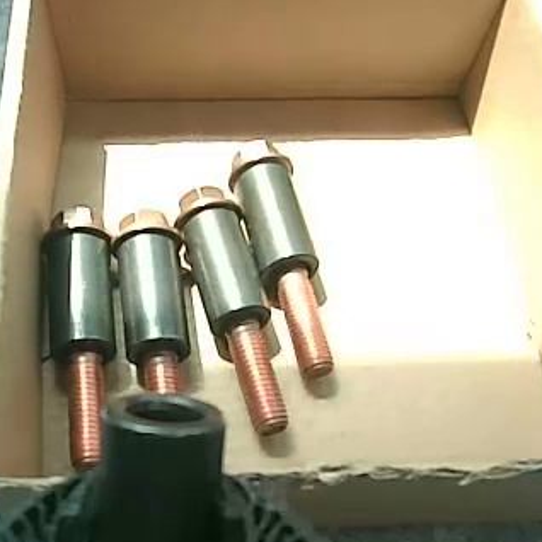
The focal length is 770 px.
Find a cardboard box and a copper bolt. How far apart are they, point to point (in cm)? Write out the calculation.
Cardboard box: at (515, 382), depth ~ 21.6 cm
Copper bolt: at (247, 341), depth ~ 20.8 cm
Difference in the image plane ~ 7.6 cm
Depth difference = 21.6 - 20.8 = 0.8 cm
Straight-line distance = sqrt(difference in the image plane**2 + depth difference**2) = sqrt(7.6**2 + 0.8**2) = 7.6 cm
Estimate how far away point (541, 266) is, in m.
0.220
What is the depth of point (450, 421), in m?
0.209
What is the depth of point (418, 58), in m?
0.254
